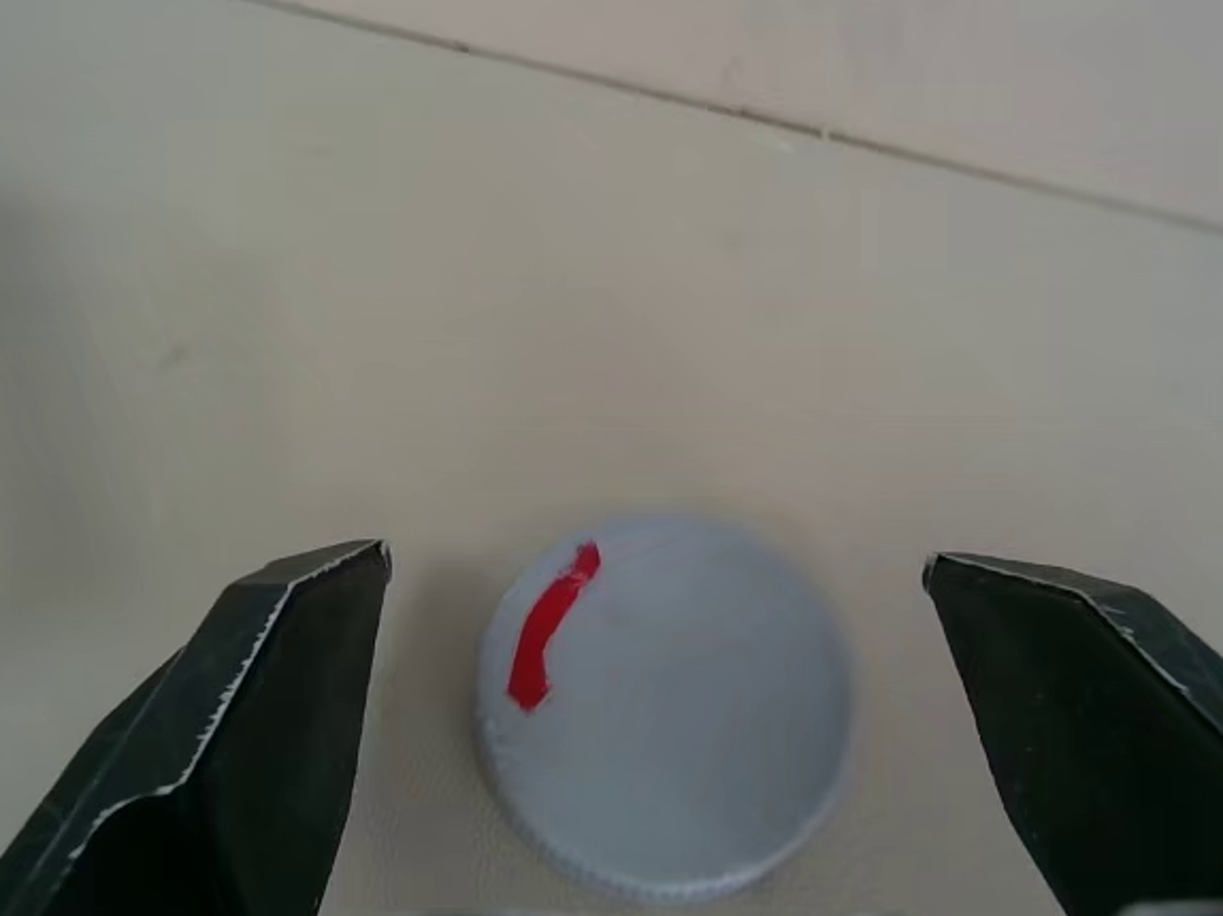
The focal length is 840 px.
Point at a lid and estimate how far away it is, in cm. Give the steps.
Pixel: (663, 701)
Opposite edges: (663, 516), (663, 897)
Span in pixels = 897 − 516 = 381 px
Actual span ≈ 4.6 cm
Distance from the camera = focal length × actual span ÷ span in pixels = 840 × 4.6 ÷ 381 = 10.1 cm
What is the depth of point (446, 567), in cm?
11.3
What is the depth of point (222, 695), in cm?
6.3
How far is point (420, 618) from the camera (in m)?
0.109
